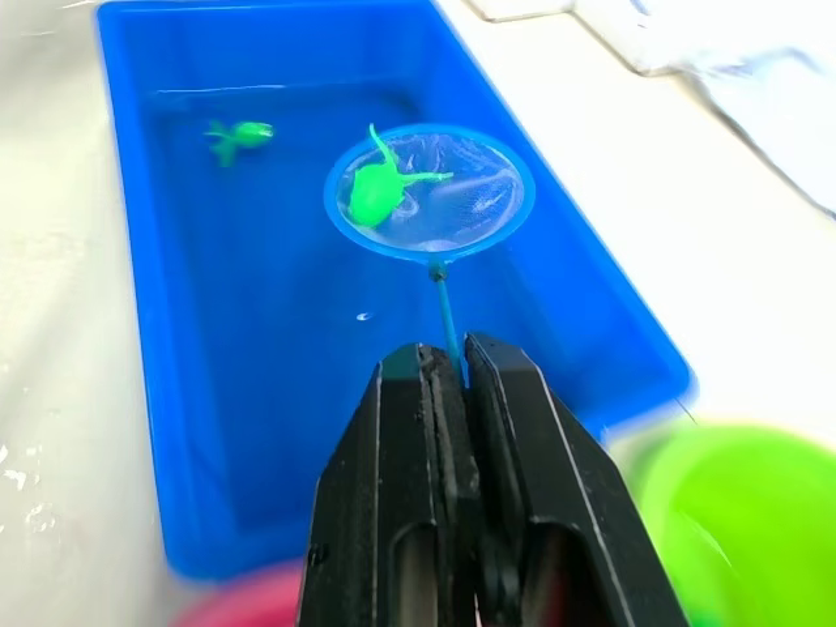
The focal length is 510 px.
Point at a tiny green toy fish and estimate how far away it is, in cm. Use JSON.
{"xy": [248, 133], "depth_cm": 30.5}
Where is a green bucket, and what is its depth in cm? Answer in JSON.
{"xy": [736, 502], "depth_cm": 21.2}
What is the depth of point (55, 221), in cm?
28.4
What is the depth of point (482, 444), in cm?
6.7
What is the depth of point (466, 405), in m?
0.074
